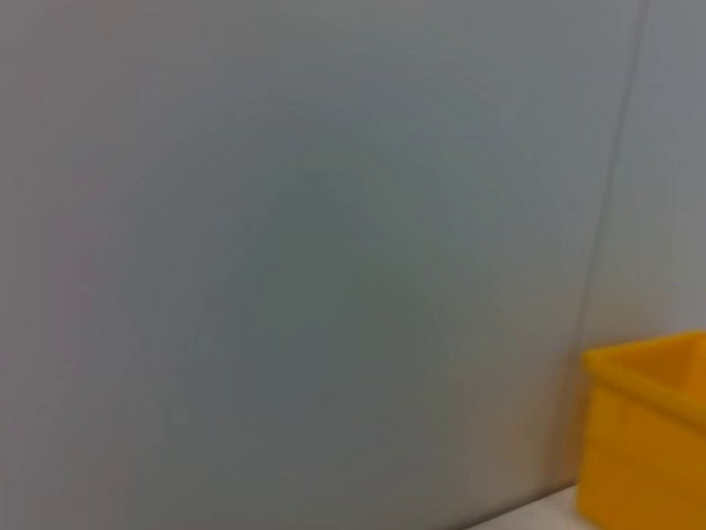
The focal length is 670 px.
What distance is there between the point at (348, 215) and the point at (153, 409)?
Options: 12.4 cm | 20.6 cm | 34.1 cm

12.4 cm

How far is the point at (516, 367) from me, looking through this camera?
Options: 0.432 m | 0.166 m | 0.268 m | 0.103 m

0.432 m

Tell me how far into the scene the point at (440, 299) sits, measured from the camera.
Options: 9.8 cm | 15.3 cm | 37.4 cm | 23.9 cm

37.4 cm

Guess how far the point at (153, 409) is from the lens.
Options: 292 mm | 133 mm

292 mm

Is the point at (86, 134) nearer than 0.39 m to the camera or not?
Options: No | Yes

Yes

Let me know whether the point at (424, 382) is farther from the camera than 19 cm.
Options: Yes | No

Yes

